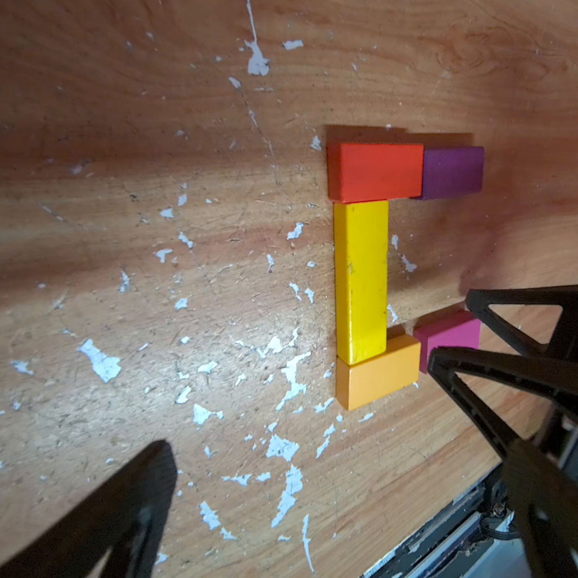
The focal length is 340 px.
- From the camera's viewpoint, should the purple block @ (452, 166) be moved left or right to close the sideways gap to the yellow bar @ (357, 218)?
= left
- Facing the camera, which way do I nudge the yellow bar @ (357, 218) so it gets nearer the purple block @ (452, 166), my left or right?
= left
